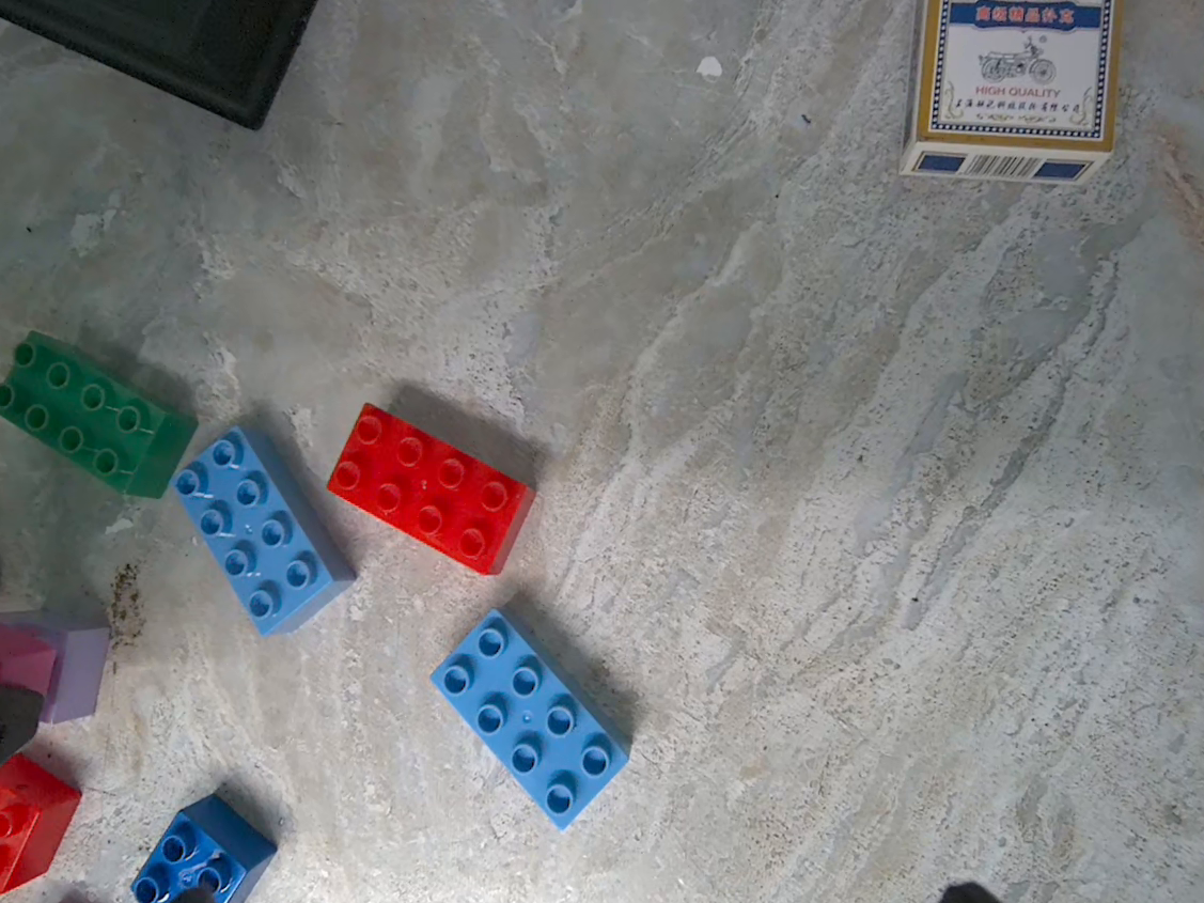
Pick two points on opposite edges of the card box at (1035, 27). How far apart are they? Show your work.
Physical size: about 5.7 cm
Edges: (923, 23), (1115, 31)
Size in the image = sqrt((1115 - 923)^2 + (31 - 23)^2) = 192 px
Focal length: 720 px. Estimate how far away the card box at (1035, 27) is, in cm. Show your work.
Distance = focal length * physical size / size in the image = 720 * 5.7 / 192 = 21.4 cm
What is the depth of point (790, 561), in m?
0.241
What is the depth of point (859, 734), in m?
0.235
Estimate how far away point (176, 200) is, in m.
0.278
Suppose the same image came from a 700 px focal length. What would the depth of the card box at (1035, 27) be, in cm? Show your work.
Distance = focal length * physical size / size in the image = 700 * 5.7 / 192 = 20.8 cm
